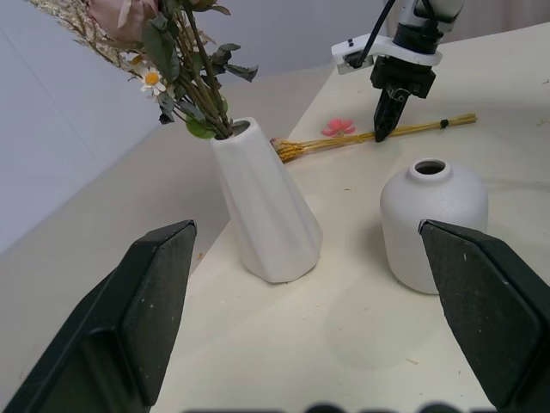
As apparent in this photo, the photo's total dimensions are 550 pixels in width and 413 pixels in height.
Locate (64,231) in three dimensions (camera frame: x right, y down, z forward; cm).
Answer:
(-34.6, 3.7, 54.7)

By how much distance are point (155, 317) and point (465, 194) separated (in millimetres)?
212

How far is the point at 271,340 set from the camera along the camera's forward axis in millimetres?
279

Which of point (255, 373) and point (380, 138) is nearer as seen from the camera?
point (255, 373)

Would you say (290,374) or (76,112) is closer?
(290,374)

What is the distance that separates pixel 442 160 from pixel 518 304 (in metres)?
0.187

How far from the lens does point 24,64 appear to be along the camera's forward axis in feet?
1.829

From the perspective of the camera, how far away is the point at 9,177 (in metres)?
0.541

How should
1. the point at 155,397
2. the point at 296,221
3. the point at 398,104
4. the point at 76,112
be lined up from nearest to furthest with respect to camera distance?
1. the point at 155,397
2. the point at 296,221
3. the point at 398,104
4. the point at 76,112

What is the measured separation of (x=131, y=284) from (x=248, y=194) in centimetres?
20.5

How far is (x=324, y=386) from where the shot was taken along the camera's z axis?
0.776 ft

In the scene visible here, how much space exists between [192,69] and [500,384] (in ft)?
0.772

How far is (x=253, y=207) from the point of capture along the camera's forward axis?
0.275m

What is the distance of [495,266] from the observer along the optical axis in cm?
7.0

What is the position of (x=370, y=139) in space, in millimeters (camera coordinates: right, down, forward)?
(129, -94, 463)

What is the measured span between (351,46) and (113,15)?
0.272 m

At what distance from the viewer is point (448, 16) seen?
0.345 meters

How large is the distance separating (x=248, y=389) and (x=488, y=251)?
228mm

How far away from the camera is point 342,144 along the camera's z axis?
0.476 metres

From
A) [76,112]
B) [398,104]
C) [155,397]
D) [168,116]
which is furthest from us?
[76,112]

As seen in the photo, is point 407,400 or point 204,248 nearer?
point 407,400

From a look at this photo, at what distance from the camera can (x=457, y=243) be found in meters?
0.084

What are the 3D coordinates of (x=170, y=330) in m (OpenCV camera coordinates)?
(-0.024, 0.028, 0.078)
